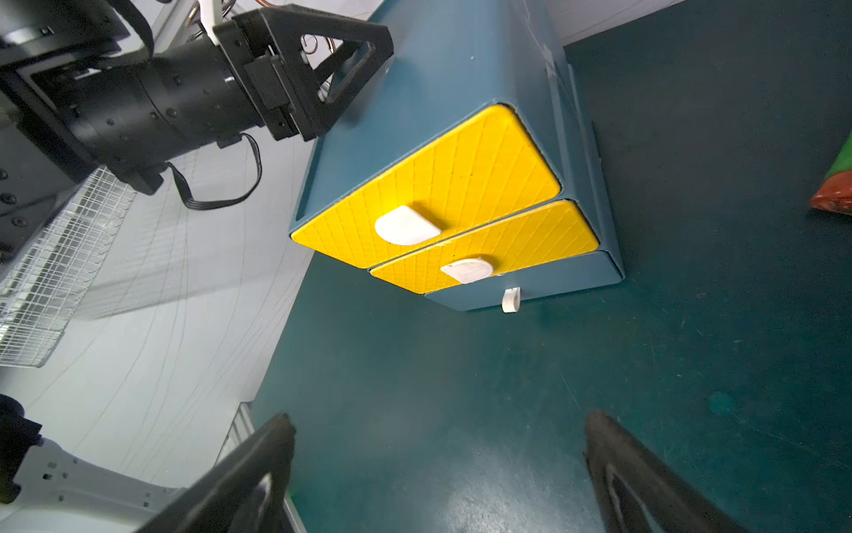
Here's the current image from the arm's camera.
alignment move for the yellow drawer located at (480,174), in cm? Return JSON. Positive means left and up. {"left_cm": -2.6, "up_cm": 5.6}
